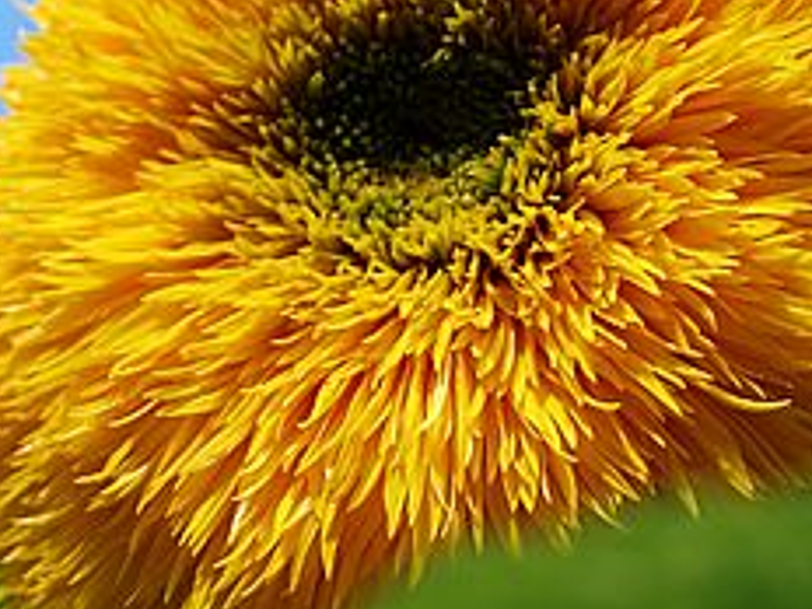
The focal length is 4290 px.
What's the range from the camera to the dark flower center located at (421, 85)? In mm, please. Estimated at 572 millimetres.
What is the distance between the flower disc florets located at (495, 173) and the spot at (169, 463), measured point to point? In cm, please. Estimated: 6.0 centimetres.
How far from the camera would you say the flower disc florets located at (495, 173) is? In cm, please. 56.1 centimetres, roughly.
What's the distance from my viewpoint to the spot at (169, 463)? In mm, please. 535 millimetres, roughly.
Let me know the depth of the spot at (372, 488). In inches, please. Around 20.4 inches.
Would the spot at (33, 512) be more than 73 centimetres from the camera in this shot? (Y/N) N
